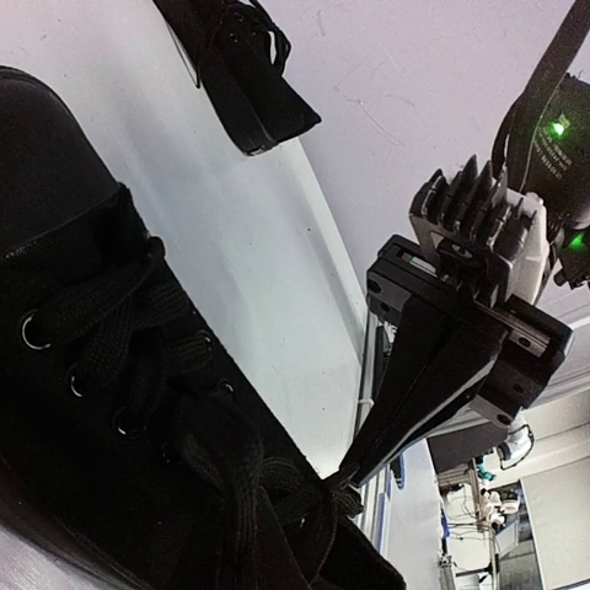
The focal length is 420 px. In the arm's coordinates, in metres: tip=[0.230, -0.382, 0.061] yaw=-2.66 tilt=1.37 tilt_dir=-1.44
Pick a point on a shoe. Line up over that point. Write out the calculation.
Shoe: at (60, 375)
Spot straight below the gripper: (187, 504)
Offset right in the image ≈ -0.044 m
Offset up in the image ≈ 0.019 m
Image right, in the arm's axes = (cos(yaw), sin(yaw)) = (cos(-2.66), sin(-2.66)) = (-0.886, -0.463)
Image up, in the arm's axes = (-sin(yaw), cos(yaw)) = (0.463, -0.886)
Move = offset right × image right + offset up × image up = -0.044 × (-0.886, -0.463) + 0.019 × (0.463, -0.886) = (0.048, 0.004) m
Goal = tip + move = (0.230, -0.382) + (0.048, 0.004) = (0.278, -0.378) m
Distance to move = √(0.048² + 0.004²) = 0.048 m
Already lined up (within 0.02 m)? 0.048 ≥ 0.02, so no
